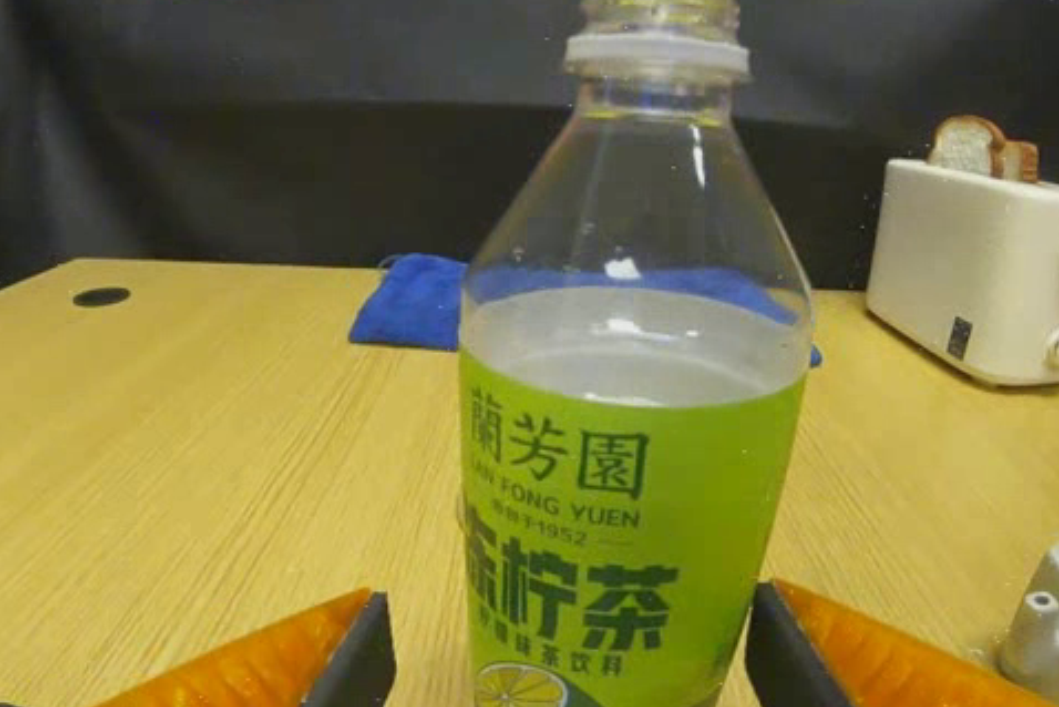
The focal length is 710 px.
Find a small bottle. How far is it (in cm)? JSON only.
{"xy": [636, 291], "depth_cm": 9.9}
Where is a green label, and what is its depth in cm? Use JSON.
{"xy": [617, 490], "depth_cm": 10.1}
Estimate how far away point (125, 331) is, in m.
0.47
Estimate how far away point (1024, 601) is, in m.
0.16
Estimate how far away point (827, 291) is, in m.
0.64
